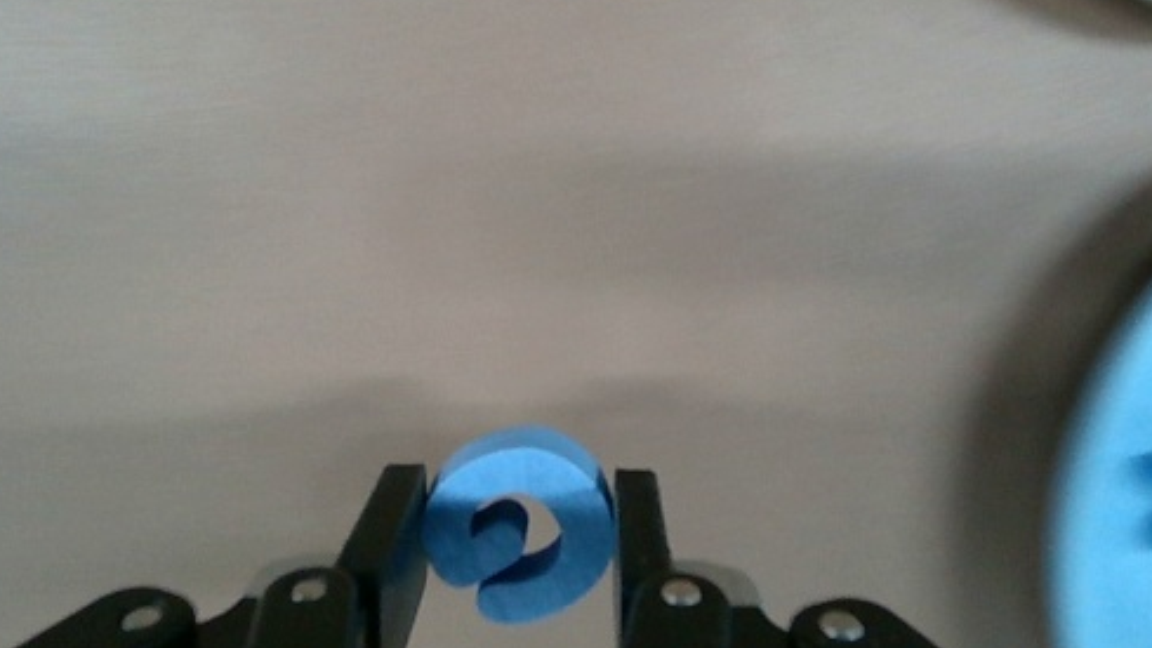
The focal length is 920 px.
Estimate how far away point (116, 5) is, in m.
0.20
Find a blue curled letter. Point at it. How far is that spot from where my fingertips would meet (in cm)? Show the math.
Where the fingertips would meet: at (517, 546), depth ≈ 16.4 cm
Blue curled letter: at (477, 526), depth ≈ 15.5 cm
Forward = object depth - fingertip depth = 15.5 - 16.4 = -0.9 cm
Right of the fingertips ≈ -0.6 cm
Down from the fingertips ≈ -0.7 cm
Total distance = √(forward² + right² + down²) = √((-0.9)² + (-0.6)² + (-0.7)²) = 1.3 cm
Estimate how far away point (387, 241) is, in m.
0.21
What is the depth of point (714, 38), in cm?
21.2
